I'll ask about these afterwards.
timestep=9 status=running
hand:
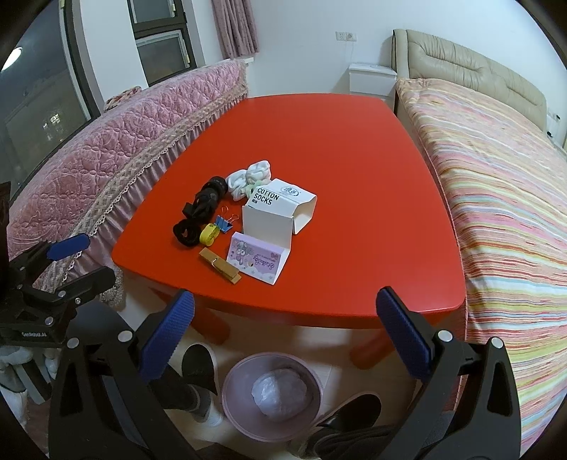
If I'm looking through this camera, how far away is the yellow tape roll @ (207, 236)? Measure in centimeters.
26.0
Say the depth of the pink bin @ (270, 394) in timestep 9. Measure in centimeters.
48.3
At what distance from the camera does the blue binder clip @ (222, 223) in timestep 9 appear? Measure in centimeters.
28.4
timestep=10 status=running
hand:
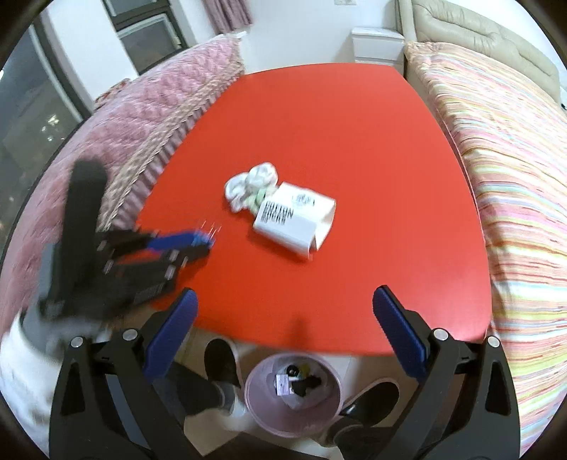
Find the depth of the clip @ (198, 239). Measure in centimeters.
22.6
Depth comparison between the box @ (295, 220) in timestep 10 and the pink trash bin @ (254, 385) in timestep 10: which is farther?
pink trash bin
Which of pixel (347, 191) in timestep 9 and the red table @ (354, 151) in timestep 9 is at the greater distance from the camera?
red table @ (354, 151) in timestep 9
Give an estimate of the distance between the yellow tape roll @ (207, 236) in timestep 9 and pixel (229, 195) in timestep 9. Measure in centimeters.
9.8
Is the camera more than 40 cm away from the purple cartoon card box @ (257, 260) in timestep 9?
No.
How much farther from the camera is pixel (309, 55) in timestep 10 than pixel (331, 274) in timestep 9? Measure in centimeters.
120.7
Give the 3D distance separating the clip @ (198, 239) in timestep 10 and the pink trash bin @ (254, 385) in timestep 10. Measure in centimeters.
39.1
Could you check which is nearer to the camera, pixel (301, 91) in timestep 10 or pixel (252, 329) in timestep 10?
pixel (252, 329) in timestep 10
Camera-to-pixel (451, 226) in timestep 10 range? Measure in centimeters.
20.4
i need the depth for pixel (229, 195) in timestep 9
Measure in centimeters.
33.4
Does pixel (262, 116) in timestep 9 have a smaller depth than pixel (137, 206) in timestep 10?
No.
